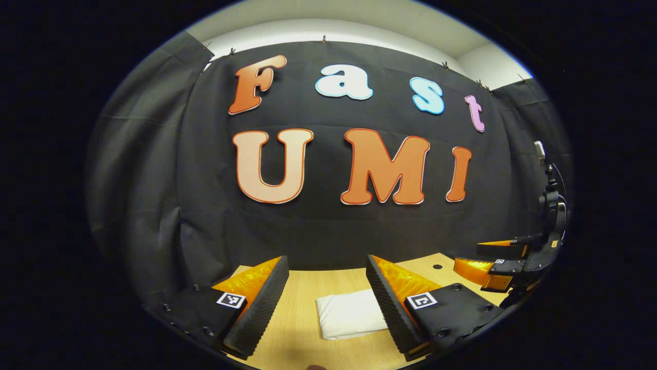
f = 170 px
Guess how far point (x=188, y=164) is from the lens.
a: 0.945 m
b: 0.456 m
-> b
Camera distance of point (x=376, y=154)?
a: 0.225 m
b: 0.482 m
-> b
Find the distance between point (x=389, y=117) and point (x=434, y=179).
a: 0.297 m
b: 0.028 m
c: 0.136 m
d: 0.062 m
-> a
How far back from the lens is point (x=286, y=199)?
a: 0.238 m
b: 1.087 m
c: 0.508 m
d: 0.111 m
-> c
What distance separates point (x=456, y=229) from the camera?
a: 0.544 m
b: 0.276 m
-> a
